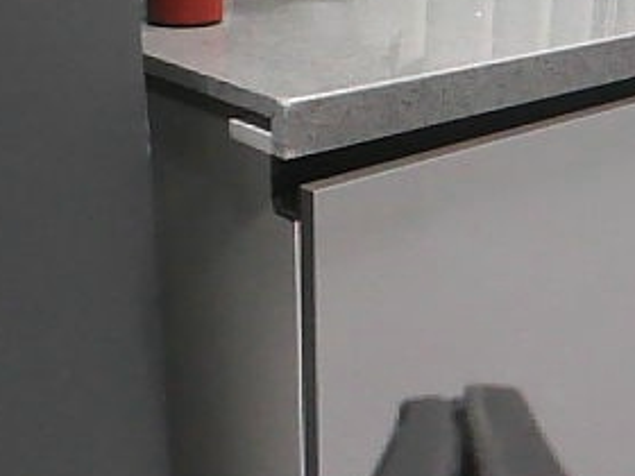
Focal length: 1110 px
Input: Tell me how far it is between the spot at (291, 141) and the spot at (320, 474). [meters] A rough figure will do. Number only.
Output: 0.28
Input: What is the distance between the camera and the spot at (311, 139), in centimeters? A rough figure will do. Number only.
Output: 79
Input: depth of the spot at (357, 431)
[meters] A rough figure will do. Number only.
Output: 0.91
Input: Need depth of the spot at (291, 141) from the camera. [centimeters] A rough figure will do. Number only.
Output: 78
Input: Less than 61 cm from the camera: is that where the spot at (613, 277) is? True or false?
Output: False
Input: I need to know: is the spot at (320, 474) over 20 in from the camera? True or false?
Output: True
